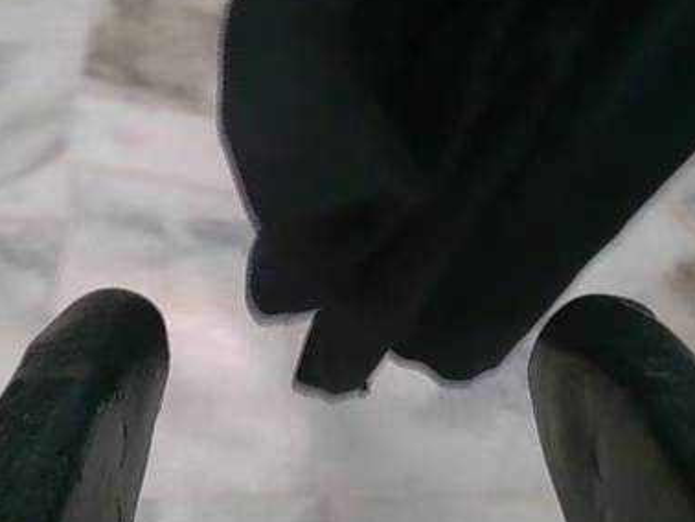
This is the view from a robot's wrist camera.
Give the depth of the point at (410, 519) relative to the camera. Reply in plain English.
Answer:
Estimated at 0.741 m.
Tell me the distance between the camera and the point at (96, 361). Reply in plain English.
Answer:
It's roughly 0.072 m from the lens.
distance camera the point at (326, 484)
Reply in plain English.
Answer:
Approximately 0.748 m.
Estimate the distance from the camera to the point at (668, 396). Reply in plain English.
Answer:
The camera is 0.074 m from the point at (668, 396).
How much extra depth does the point at (385, 502) have over the point at (662, 419)? Reply in plain English.
Answer:
The point at (385, 502) sits 0.677 m further back.
